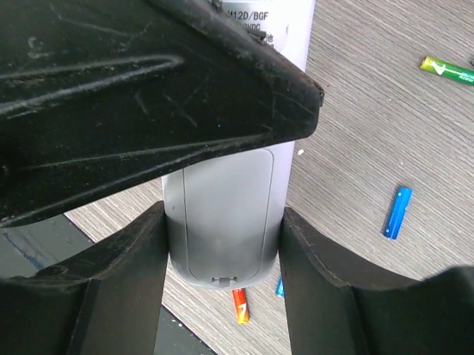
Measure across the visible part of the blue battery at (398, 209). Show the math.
Real span ≈ 4.2 cm
Endpoints: (388, 238), (406, 187)
Span in pixels = √((406 − 388)² + (238 − 187)²) = 54 px
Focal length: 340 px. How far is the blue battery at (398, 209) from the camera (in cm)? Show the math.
Depth = focal length × real span ÷ span in pixels = 340 × 4.2 ÷ 54 = 26.4 cm
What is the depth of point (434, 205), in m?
0.269
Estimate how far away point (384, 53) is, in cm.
27.5
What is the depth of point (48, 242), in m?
0.336
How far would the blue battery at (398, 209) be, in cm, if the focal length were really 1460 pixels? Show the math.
Depth = focal length × real span ÷ span in pixels = 1460 × 4.2 ÷ 54 = 113.6 cm
